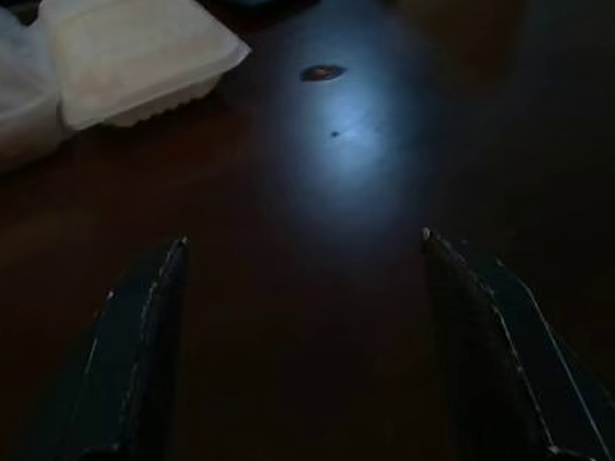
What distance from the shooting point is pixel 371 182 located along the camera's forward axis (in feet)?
1.041

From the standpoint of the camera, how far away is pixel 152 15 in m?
0.381

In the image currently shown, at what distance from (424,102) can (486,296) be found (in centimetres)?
29.2

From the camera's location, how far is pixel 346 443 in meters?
0.217

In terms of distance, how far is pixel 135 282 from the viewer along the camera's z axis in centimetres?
9.1

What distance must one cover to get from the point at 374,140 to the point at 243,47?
0.107 meters

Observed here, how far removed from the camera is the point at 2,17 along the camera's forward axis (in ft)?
1.125

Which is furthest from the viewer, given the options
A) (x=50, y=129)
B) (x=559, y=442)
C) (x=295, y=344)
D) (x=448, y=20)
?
(x=448, y=20)

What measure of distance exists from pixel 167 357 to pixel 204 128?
0.297 metres

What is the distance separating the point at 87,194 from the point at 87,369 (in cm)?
28.1

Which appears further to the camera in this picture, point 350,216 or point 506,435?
point 350,216

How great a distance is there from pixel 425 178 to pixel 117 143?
0.186 m

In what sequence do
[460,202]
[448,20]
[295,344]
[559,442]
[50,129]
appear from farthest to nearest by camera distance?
[448,20]
[50,129]
[460,202]
[295,344]
[559,442]

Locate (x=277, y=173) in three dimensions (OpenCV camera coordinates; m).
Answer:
(-0.017, -0.031, 0.331)

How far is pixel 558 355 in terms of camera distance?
79 mm

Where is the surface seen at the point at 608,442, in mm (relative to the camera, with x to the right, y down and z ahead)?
(32, 22, 71)

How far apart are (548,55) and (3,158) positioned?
33.8cm

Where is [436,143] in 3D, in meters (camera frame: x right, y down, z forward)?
(0.068, -0.047, 0.334)

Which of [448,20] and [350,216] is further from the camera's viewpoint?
[448,20]

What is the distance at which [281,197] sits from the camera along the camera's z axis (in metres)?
0.316

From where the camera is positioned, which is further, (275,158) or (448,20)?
(448,20)

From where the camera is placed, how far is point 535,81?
1.209 ft

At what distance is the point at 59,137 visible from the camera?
1.193ft
